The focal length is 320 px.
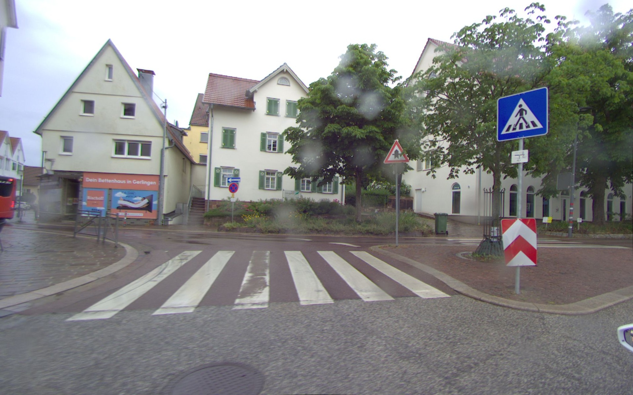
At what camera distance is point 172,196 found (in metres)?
24.5

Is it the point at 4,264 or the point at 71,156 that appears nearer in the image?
the point at 4,264

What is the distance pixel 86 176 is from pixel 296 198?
13.8 metres

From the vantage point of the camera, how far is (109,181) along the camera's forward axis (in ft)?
70.4

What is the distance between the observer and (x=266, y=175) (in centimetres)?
2409

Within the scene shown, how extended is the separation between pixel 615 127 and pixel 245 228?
19.5 meters

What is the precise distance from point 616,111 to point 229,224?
2072cm

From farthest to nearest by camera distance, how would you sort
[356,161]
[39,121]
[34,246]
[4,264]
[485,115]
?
[39,121], [356,161], [34,246], [4,264], [485,115]

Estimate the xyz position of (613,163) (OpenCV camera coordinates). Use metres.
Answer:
(16.42, -1.97, 18.10)

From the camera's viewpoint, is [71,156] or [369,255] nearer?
[369,255]

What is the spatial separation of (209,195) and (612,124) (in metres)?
23.5

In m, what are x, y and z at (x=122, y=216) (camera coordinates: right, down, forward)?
(-11.46, 0.93, 18.91)

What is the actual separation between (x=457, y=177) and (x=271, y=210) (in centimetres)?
1461

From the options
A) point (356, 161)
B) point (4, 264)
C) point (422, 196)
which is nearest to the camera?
point (4, 264)

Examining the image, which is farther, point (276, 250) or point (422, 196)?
point (422, 196)

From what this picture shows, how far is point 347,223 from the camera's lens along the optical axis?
16.7 m

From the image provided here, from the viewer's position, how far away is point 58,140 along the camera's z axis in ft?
69.4

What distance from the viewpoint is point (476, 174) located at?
2372 cm

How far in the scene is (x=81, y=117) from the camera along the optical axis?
21187mm

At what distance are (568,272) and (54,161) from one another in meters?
26.6

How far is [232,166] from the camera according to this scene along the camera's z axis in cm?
2298

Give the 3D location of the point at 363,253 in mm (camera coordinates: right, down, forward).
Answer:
(1256, 1466, 9192)

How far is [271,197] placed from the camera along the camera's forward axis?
22.0 meters
